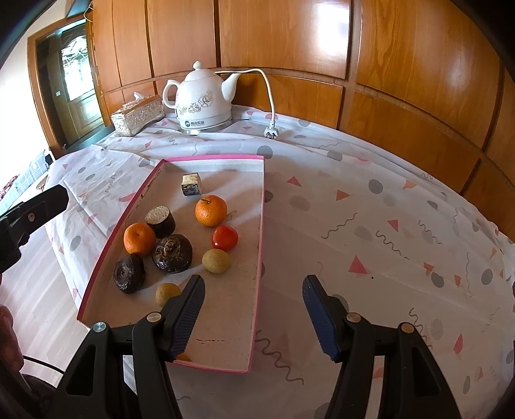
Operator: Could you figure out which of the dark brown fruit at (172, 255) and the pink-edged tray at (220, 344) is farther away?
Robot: The dark brown fruit.
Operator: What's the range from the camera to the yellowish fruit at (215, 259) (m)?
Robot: Approx. 0.192 meters.
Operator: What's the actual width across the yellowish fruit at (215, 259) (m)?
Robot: Approx. 0.027 meters.
